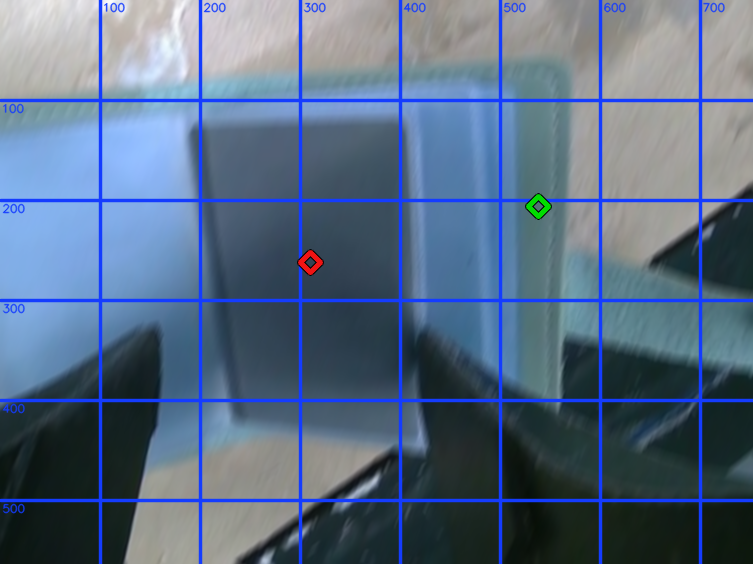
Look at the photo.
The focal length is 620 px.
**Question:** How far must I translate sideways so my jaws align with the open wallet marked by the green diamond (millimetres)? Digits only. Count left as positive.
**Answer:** -54

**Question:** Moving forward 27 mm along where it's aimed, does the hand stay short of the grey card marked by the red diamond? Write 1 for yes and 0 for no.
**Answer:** 0

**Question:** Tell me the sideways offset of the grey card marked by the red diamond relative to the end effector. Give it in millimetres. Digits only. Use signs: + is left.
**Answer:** -6

